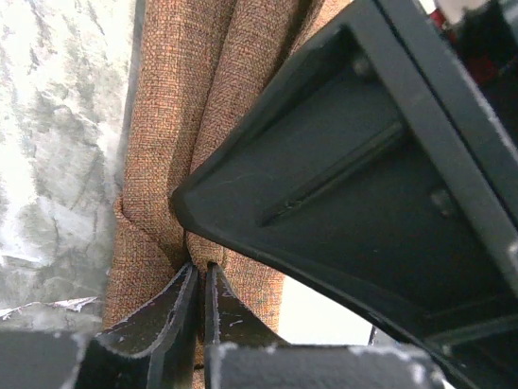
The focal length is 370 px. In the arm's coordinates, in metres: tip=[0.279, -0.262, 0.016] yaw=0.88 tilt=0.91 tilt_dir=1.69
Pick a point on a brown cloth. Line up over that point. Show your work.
Brown cloth: pixel (211, 52)
Going straight down, the gripper lands at: (202, 273)
Error right in the image: about -0.001 m
Error up in the image: about 0.081 m
Image right, in the arm's axes = (cos(yaw), sin(yaw)) = (cos(0.88), sin(0.88)) = (0.637, 0.771)
Image up, in the arm's axes = (-sin(yaw), cos(yaw)) = (-0.771, 0.637)
Move = error right * image right + error up * image up = -0.001 * (0.637, 0.771) + 0.081 * (-0.771, 0.637) = (-0.063, 0.051) m
Target = tip + move = (0.279, -0.262) + (-0.063, 0.051) = (0.216, -0.211) m
Length of the move = sqrt((-0.063)^2 + 0.051^2) = 0.081 m
Already lined up (within 0.02 m)? 0.081 >= 0.02, so no
